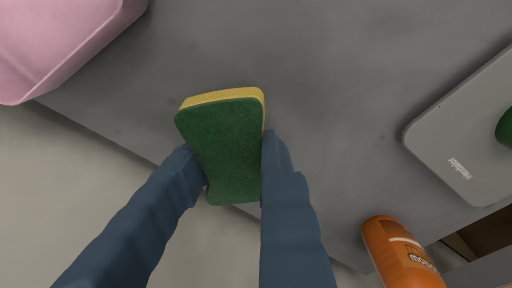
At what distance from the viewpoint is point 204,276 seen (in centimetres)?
22.6

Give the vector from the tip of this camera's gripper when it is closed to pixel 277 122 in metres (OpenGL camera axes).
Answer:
(0.015, 0.027, -0.040)

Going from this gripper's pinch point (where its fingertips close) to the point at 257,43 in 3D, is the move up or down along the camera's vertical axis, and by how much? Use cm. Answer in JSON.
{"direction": "up", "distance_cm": 9.1}

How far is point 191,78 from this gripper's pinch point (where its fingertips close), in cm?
9.6

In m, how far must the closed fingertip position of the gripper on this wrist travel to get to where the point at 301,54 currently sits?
0.089

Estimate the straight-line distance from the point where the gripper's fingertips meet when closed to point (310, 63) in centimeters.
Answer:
8.7

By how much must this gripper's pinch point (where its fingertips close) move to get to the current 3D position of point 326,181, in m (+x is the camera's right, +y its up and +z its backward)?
(0.079, -0.041, -0.082)

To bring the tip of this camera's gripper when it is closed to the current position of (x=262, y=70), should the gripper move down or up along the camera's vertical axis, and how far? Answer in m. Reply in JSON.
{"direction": "up", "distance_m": 0.072}

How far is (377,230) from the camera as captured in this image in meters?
0.287

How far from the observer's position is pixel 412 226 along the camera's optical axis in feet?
1.043

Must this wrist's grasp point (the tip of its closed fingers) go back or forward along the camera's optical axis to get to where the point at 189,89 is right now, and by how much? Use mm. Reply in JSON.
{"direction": "forward", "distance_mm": 22}

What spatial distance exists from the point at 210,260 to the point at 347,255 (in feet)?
0.760

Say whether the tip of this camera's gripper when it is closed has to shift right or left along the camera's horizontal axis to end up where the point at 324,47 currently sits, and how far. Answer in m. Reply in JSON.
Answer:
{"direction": "right", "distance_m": 0.051}

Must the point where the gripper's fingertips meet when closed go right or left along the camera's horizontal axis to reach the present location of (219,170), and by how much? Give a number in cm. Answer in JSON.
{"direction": "left", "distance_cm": 3.7}

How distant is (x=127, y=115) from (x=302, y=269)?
23.0cm

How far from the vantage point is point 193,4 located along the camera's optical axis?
0.586 feet

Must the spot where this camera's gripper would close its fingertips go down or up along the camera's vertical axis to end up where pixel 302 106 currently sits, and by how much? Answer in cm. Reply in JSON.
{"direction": "up", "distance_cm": 4.2}

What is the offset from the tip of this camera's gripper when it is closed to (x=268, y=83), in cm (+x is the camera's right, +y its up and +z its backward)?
(0.4, 6.1, -1.8)

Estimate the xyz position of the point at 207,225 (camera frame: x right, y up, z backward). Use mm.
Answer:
(-58, -98, -270)

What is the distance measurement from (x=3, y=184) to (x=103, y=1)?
0.534 feet
